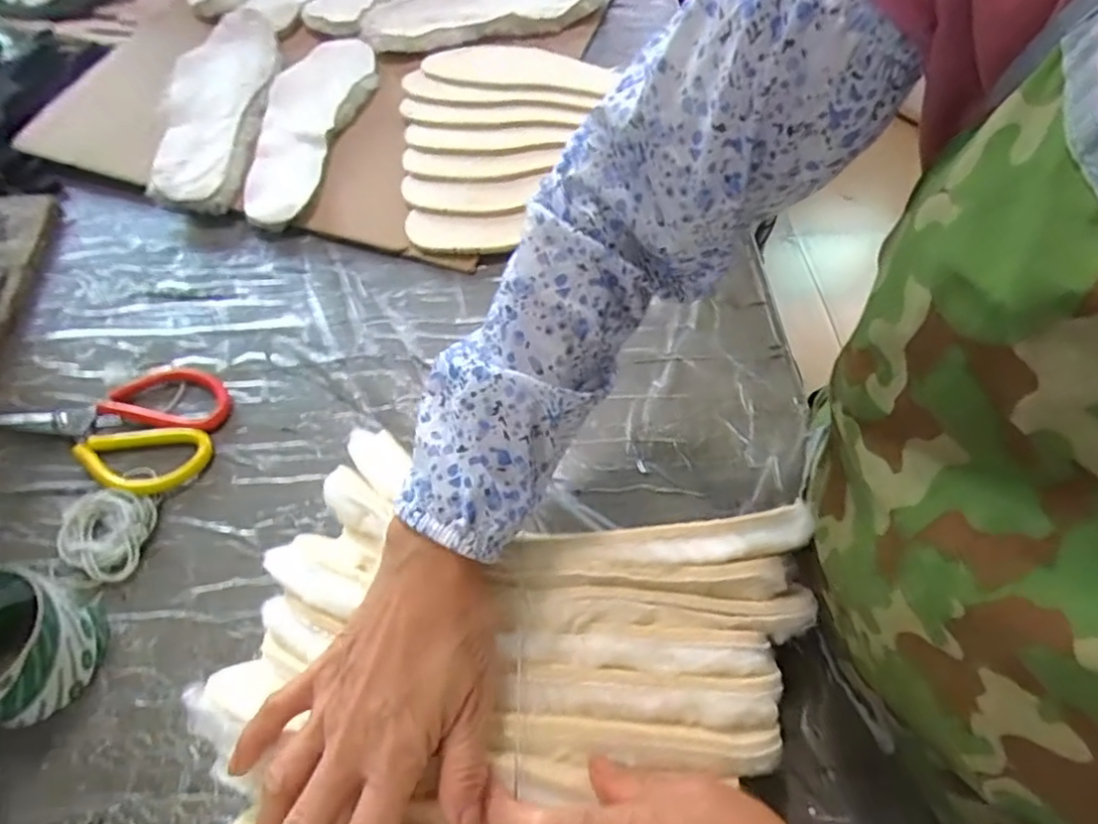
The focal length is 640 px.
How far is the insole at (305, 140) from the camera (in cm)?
64.7
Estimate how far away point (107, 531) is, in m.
0.438
